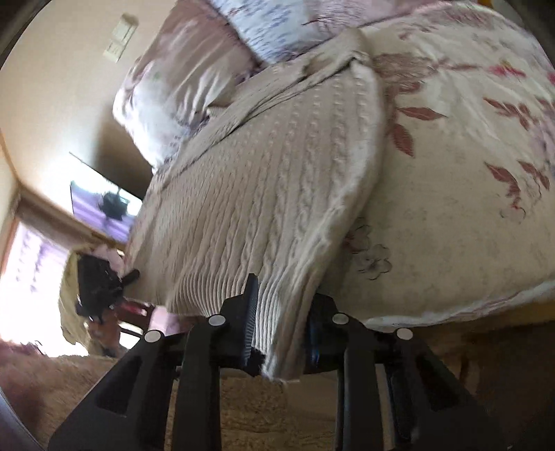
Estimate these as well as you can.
Is the spot at pixel (149, 74) at a shallower depth than the spot at pixel (407, 313)?
A. No
B. Yes
A. No
Distance of the spot at pixel (426, 165) from the lens?
A. 12.0 centimeters
B. 26.1 centimeters
C. 56.8 centimeters
D. 5.5 centimeters
A. 12.0 centimeters
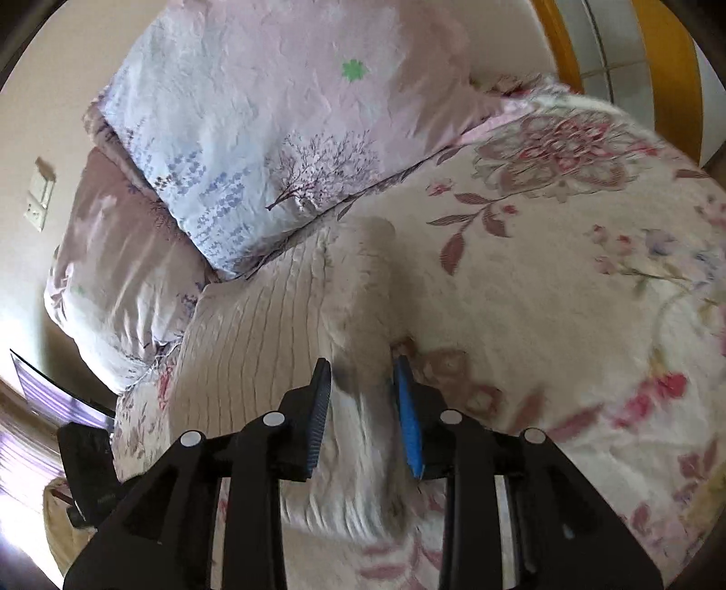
Is the spot at pixel (401, 242) at a shallower depth than the spot at pixel (419, 372)?
A. Yes
B. No
B. No
Distance of the spot at pixel (360, 447) from the lens?
A. 11.6 centimeters
B. 6.9 centimeters
A. 11.6 centimeters
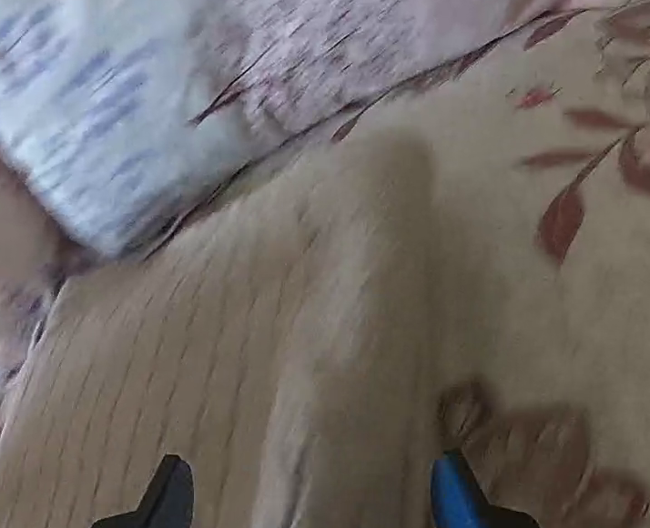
Is the spot at pixel (147, 117) at a shallower depth than the spot at pixel (525, 67)?
A. Yes
B. No
B. No
Distance of the spot at pixel (197, 179) from the lens?
A. 59.0 centimeters
B. 20.7 centimeters
C. 99.6 centimeters
D. 34.9 centimeters
D. 34.9 centimeters
